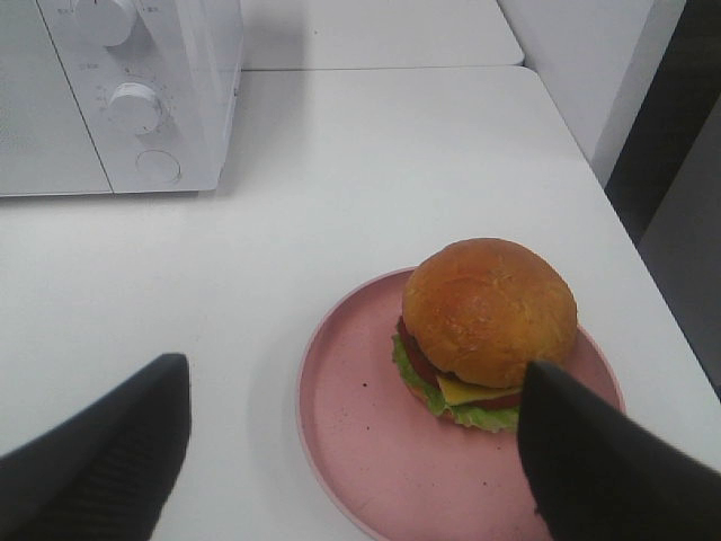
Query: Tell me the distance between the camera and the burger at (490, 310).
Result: 31.7 centimetres
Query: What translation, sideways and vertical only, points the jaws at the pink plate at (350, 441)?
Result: Left by 0.2 centimetres; down by 16.8 centimetres
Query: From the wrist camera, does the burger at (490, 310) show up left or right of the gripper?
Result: Right
